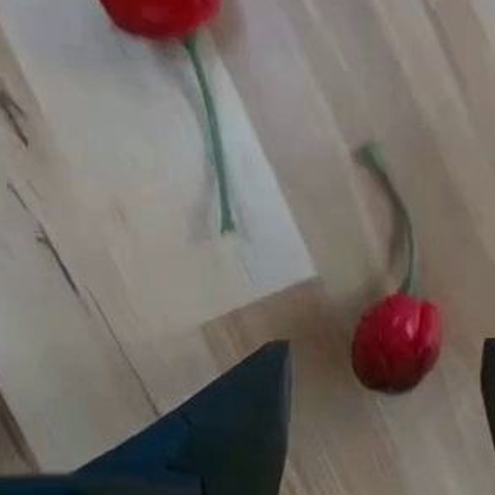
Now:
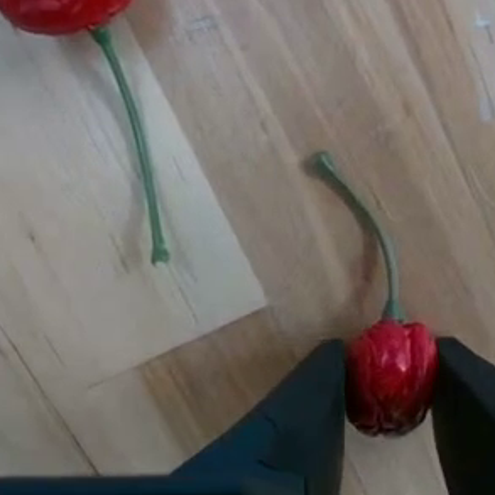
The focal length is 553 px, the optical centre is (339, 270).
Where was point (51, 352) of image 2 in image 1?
[128, 310]
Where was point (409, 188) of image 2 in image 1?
[442, 178]
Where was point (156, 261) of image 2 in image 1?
[223, 232]
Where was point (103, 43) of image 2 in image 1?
[190, 48]
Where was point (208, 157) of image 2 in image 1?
[271, 147]
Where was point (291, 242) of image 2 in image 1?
[338, 222]
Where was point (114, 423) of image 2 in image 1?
[177, 375]
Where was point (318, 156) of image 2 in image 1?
[365, 147]
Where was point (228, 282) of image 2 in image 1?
[283, 255]
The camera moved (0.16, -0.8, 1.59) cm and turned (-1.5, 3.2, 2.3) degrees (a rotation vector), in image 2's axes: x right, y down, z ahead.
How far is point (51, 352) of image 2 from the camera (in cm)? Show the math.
Match in image 1: (128, 310)
Lens distortion: small
Without the rotation = (128, 310) rotated by (1.5, -3.2, -2.3) degrees = (94, 305)
Disparity in y = 305 - 352 = -47 px
Pixels from centre = 305 - 270 = 35 px
Depth = (focal length * move down - pixels from centre * move ahead) / disparity = (553 * (-0.8) - 35 * 1.59) / (-47) = (-442.4 - 55.65) / (-47) = -498.05 / (-47) = 10.6 cm
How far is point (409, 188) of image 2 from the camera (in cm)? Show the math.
Match in image 1: (442, 178)
Lens distortion: small
Without the rotation = (442, 178) rotated by (1.5, -3.2, -2.3) degrees = (407, 160)
Disparity in y = 160 - 188 = -28 px
Pixels from centre = 160 - 270 = -110 px
Depth = (focal length * move down - pixels from centre * move ahead) / disparity = (553 * (-0.8) - (-110) * 1.59) / (-28) = (-442.4 - (-174.9)) / (-28) = -267.5 / (-28) = 9.6 cm
